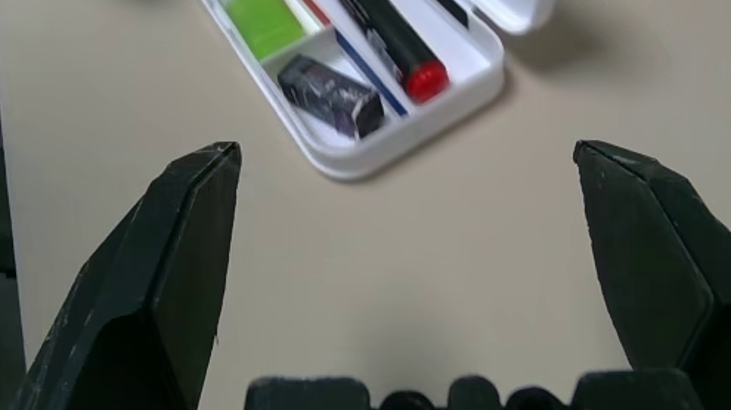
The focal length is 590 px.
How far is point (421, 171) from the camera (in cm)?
21.2
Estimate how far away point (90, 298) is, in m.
0.076
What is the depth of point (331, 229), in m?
0.204
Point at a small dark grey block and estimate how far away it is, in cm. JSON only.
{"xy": [330, 95], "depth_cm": 21.7}
